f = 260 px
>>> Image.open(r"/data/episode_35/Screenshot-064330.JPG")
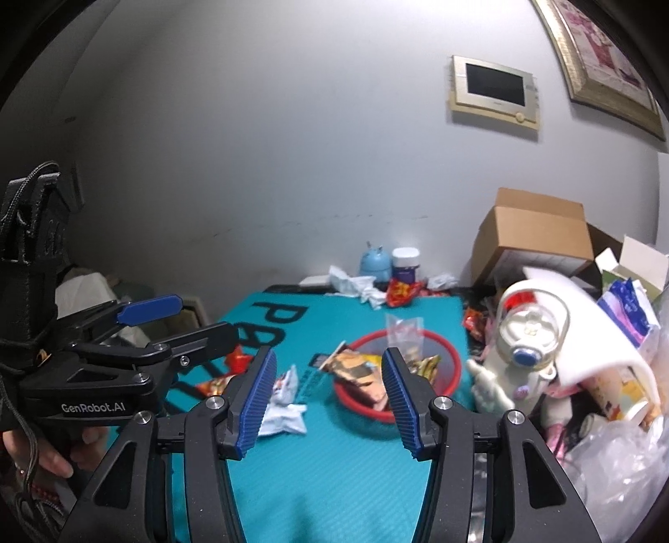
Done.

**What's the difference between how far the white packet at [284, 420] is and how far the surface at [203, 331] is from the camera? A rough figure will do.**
19 centimetres

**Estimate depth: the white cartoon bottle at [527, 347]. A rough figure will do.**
20 centimetres

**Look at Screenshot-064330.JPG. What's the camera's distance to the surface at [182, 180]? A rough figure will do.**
81 centimetres

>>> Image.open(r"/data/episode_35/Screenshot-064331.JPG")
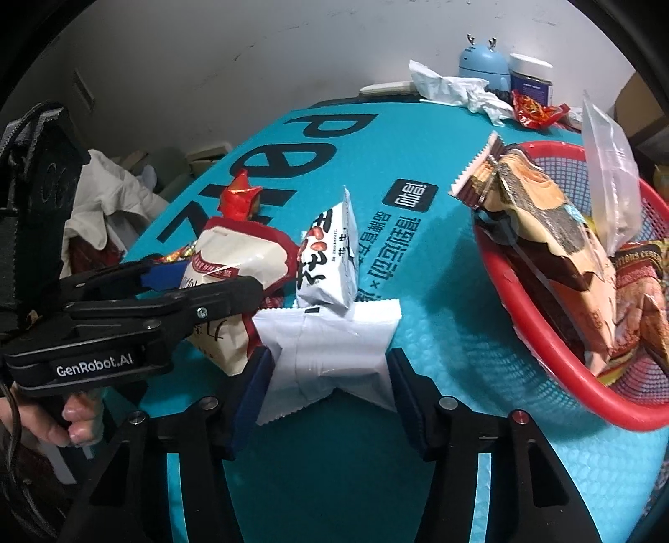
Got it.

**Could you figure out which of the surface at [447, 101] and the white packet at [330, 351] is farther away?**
the surface at [447, 101]

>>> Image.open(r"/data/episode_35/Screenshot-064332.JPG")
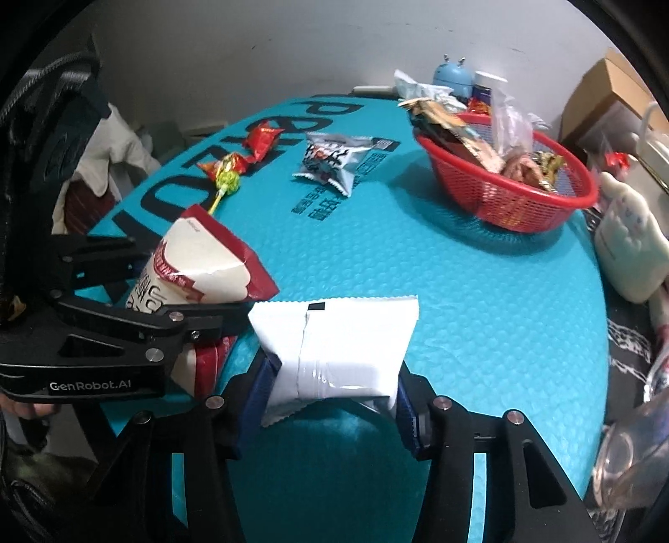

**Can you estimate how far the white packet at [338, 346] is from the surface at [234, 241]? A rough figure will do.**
8 centimetres

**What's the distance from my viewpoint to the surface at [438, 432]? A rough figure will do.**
6 centimetres

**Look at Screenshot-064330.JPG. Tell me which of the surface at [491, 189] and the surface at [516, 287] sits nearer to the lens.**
the surface at [516, 287]

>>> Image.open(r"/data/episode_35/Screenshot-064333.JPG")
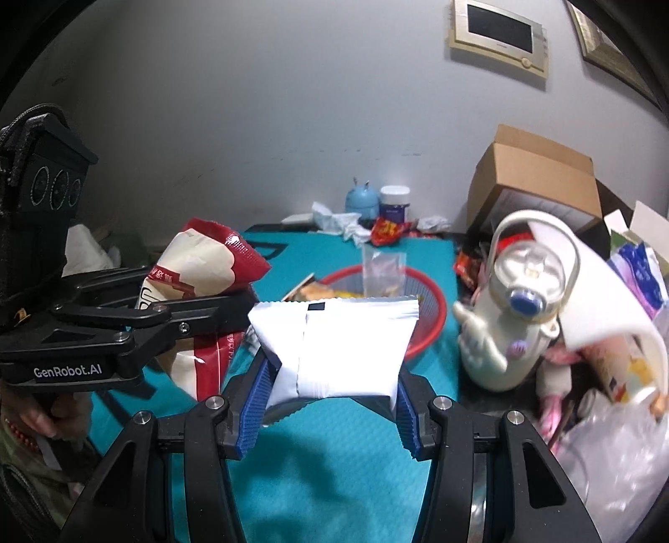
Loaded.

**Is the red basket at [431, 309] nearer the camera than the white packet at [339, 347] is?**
no

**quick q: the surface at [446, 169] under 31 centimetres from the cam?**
no

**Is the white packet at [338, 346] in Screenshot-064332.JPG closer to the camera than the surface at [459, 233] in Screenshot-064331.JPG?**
yes

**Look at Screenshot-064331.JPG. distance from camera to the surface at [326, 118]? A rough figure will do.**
35 centimetres

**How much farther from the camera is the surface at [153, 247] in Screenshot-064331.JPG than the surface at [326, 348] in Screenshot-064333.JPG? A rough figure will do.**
18 centimetres

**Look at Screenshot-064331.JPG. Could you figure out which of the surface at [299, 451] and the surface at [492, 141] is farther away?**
the surface at [299, 451]

